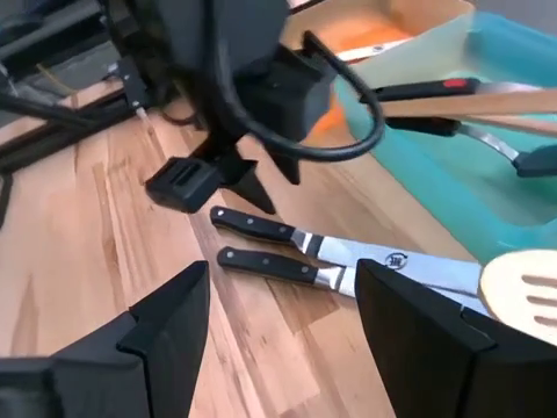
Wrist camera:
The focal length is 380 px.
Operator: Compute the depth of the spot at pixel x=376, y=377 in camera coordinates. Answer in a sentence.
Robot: Its depth is about 10.6 inches.
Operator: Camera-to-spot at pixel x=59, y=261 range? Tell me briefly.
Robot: About 16.4 inches.
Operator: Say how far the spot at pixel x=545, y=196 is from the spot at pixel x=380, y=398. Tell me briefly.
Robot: roughly 8.9 inches
